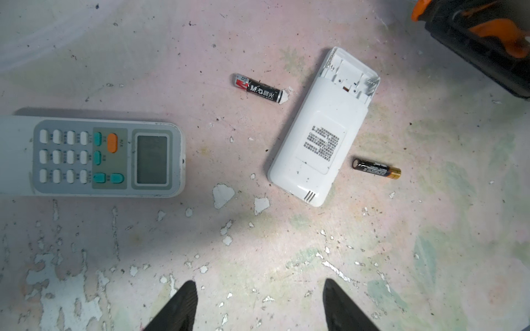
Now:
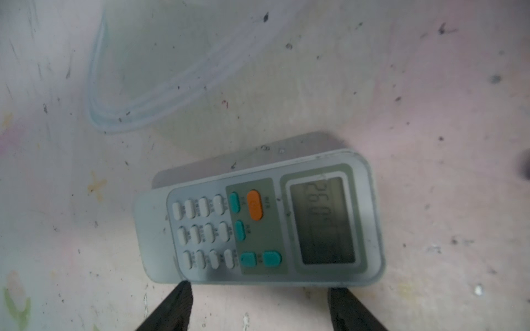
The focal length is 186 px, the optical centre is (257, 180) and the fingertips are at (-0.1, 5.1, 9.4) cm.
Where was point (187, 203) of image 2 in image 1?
[55, 132]
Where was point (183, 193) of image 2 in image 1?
[53, 125]
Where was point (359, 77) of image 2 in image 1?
[158, 43]
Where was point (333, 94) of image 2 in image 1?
[146, 51]
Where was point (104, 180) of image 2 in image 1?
out of view
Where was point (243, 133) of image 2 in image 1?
[91, 76]
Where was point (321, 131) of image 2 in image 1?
[143, 71]
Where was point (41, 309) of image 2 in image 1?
out of view
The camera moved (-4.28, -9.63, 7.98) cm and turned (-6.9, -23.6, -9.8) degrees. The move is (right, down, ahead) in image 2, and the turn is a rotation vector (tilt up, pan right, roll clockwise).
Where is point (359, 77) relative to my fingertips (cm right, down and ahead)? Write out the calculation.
Same point in image 1: (158, 43)
Lens distortion: small
With the camera's turn undone = (158, 43) rotated by (6.9, 23.6, 9.8) degrees = (263, 13)
Disparity in x = 263 - 359 = -96 px
Pixels from centre = 263 - 257 = 6 px
Depth = (focal length × move right - pixels from centre × move ahead) / disparity = (186 × (-4.28) - 6 × 7.98) / (-96) = (-796.08 - 47.88) / (-96) = -843.96 / (-96) = 8.8 cm
Right of the camera ≈ 4.8 cm
Down from the camera ≈ -4.6 cm
From the fingertips = (right, down, depth) - fingertips = (4.8, -4.6, 8.8) - (-0.1, 5.1, 9.4) = (4.9, -9.7, -0.6) cm
Between the fingers? no
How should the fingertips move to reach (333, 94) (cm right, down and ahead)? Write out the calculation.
Same point in image 1: (146, 51)
Lens distortion: small
With the camera's turn undone = (146, 51) rotated by (6.9, 23.6, 9.8) degrees = (251, 23)
Disparity in x = 251 - 333 = -82 px
Pixels from centre = 251 - 257 = -6 px
Depth = (focal length × move right - pixels from centre × move ahead) / disparity = (186 × (-4.28) - (-6) × 7.98) / (-82) = (-796.08 - (-47.88)) / (-82) = -748.2 / (-82) = 9.1 cm
Right of the camera ≈ 3.7 cm
Down from the camera ≈ -4.0 cm
From the fingertips = (right, down, depth) - fingertips = (3.7, -4.0, 9.1) - (-0.1, 5.1, 9.4) = (3.8, -9.1, -0.3) cm
Between the fingers? no
